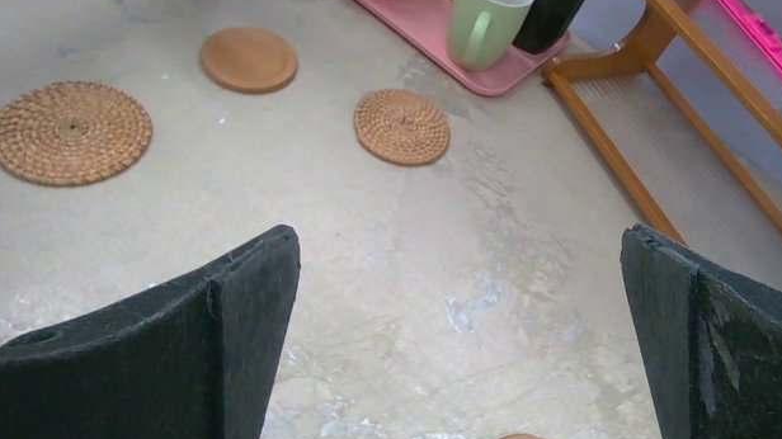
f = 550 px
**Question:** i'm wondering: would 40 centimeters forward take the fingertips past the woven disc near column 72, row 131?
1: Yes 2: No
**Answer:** 1

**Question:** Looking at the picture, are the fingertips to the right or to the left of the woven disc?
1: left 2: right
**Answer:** 2

